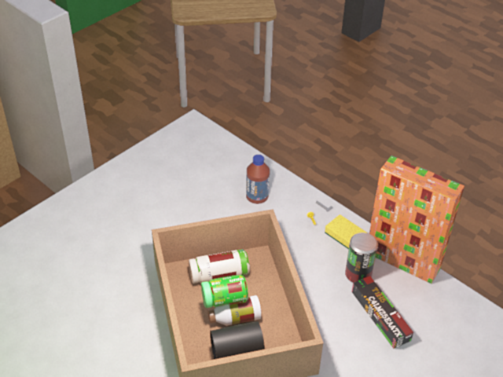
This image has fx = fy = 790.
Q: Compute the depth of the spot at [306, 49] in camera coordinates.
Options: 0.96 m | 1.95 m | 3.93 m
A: 3.93 m
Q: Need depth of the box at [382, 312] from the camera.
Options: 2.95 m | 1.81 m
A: 1.81 m
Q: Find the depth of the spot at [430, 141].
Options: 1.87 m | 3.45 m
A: 3.45 m
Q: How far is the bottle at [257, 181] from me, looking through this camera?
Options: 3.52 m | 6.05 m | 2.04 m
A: 2.04 m
